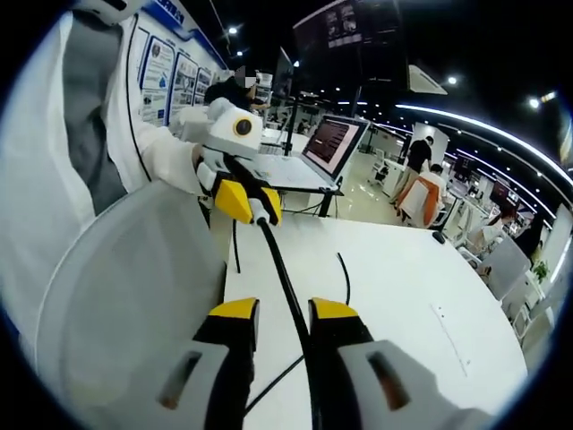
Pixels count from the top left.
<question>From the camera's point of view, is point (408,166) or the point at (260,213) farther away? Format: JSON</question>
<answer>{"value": "point (408,166)"}</answer>
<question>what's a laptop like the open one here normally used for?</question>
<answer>it's used for computer work like typing, coding or browsing.</answer>
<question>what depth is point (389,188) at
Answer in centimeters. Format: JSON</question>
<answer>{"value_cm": 355}</answer>
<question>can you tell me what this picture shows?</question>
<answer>it's a fisheye view of a busy office or lab, with gripper fingers at the bottom, a white table, another robot arm with yellow-tipped jaws, an open laptop and people in the background.</answer>
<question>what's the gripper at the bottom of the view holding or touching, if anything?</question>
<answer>it looks like a black cable between its fingers</answer>
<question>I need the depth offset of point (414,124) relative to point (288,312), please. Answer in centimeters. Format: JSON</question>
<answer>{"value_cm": 388}</answer>
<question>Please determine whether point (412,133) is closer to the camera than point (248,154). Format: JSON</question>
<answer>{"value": false}</answer>
